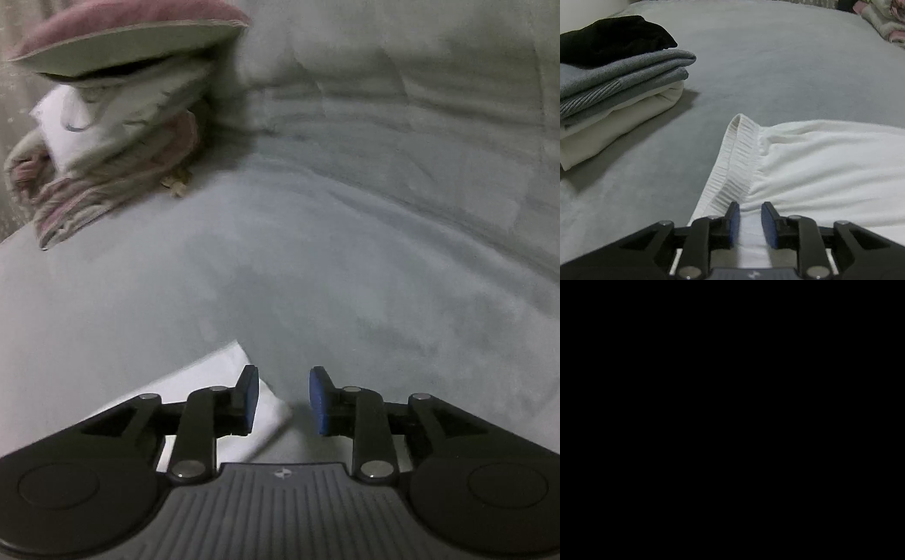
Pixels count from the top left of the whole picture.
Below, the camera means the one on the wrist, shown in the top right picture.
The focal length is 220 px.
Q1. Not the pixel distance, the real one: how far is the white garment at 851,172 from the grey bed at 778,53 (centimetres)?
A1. 30.5 centimetres

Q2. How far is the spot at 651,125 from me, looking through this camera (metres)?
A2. 0.245 metres

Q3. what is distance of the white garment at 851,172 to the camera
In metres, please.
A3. 0.179 metres

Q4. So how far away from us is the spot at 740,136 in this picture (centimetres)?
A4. 20.4 centimetres

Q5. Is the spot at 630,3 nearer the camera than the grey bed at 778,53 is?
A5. no

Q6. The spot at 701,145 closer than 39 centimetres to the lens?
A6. yes

